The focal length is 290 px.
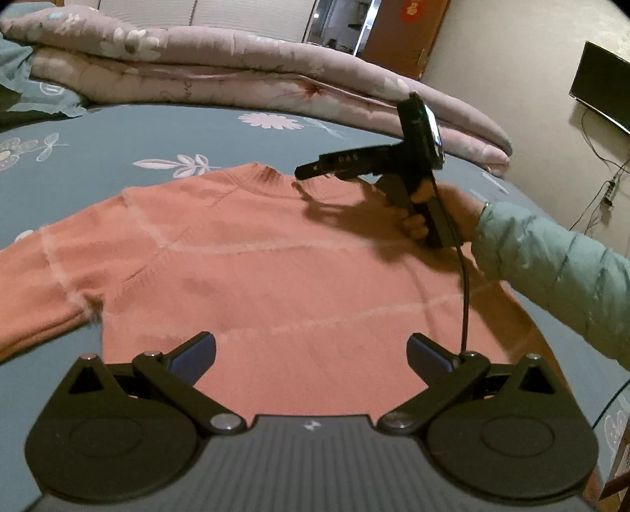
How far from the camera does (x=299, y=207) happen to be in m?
0.324

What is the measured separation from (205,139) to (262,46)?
32.8 cm

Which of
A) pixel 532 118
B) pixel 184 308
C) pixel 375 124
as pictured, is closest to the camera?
pixel 184 308

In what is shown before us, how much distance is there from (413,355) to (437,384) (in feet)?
0.178

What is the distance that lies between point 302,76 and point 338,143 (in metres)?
0.230

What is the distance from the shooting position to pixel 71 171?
283 millimetres

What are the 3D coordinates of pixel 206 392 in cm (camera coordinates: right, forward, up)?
(-6.3, 15.8, -7.6)

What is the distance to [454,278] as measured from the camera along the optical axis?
31.5 cm

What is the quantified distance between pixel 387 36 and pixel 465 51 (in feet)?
2.914

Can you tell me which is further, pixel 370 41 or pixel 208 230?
pixel 370 41

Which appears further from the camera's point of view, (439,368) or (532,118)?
(532,118)

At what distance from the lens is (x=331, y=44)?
3.626 meters

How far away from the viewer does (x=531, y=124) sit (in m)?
1.247

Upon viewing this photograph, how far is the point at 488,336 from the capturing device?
261 mm

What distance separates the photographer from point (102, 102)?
1.592 ft

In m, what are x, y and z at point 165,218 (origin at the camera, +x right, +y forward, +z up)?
(-0.139, 0.254, 0.046)

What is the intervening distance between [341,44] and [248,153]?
4631mm

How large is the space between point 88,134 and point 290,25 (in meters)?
1.928

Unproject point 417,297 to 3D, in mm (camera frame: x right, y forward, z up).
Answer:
(104, 273, -31)

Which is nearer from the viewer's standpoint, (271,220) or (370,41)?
(271,220)

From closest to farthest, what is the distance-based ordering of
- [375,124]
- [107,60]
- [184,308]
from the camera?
[184,308]
[107,60]
[375,124]

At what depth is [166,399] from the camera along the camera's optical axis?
6.7 cm

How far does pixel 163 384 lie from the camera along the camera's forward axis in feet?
0.231
